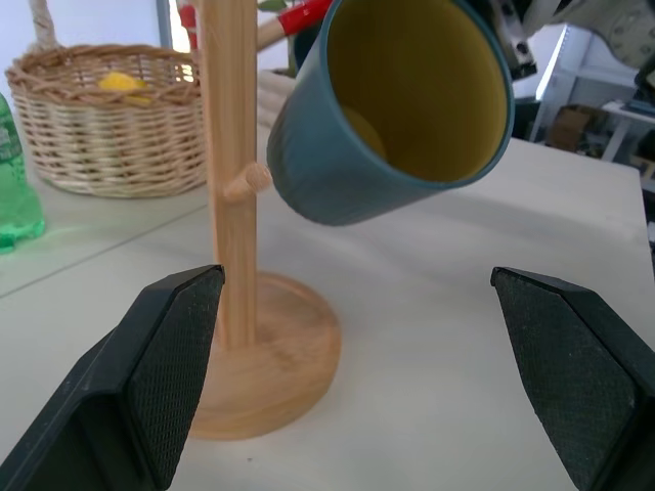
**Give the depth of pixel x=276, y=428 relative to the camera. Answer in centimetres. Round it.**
The camera is 21 cm from pixel x=276, y=428.

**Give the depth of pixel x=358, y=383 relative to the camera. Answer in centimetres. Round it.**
The camera is 24 cm from pixel x=358, y=383.

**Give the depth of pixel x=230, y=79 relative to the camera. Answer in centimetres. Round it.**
The camera is 16 cm from pixel x=230, y=79.

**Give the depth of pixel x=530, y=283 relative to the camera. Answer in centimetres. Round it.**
The camera is 9 cm from pixel x=530, y=283.

